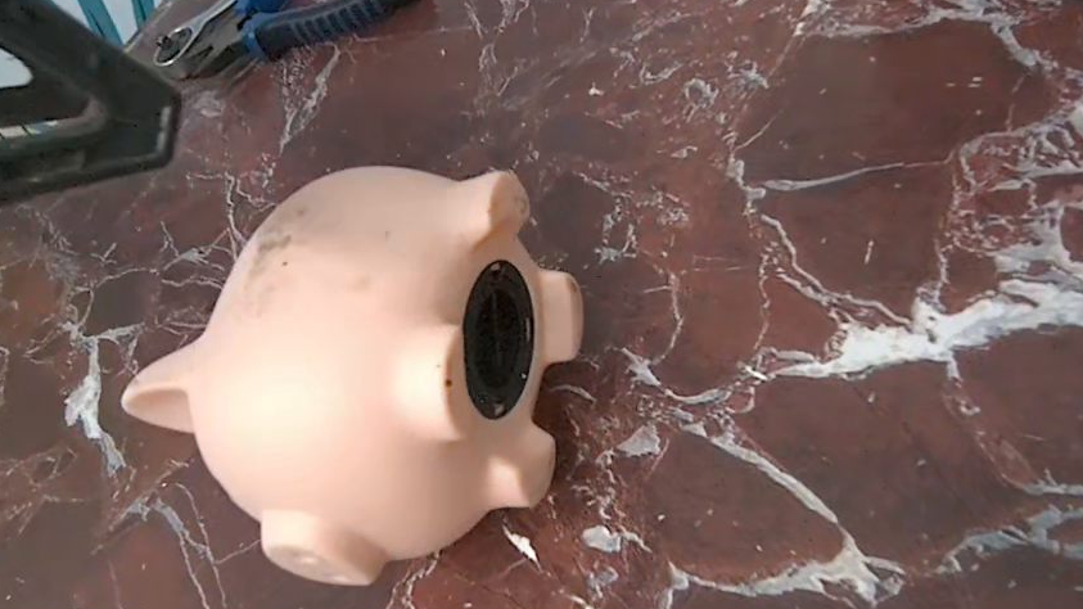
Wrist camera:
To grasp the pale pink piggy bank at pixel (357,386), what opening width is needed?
The pale pink piggy bank at pixel (357,386): about 105mm.
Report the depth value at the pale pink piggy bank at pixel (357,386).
225mm from the camera.
